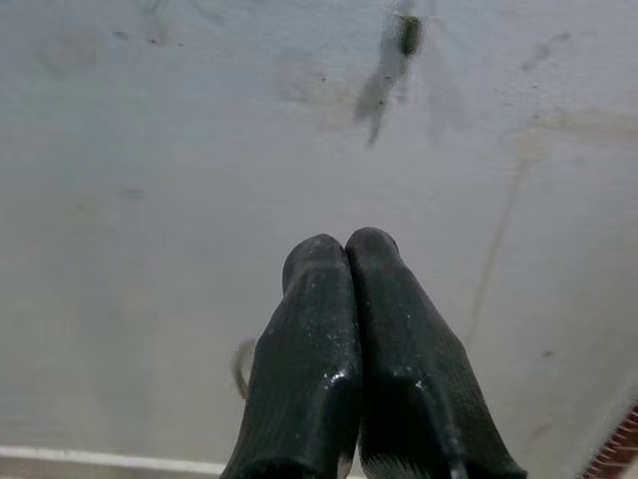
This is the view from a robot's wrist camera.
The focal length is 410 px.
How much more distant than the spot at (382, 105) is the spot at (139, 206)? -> 85 mm
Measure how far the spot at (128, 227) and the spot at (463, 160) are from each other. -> 438 mm
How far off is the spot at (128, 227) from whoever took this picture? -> 542 mm
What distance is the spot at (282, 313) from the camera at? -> 68 mm
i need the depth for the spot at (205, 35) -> 419 mm
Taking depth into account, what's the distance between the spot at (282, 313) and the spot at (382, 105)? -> 411 mm
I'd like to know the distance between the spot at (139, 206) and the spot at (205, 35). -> 233 mm
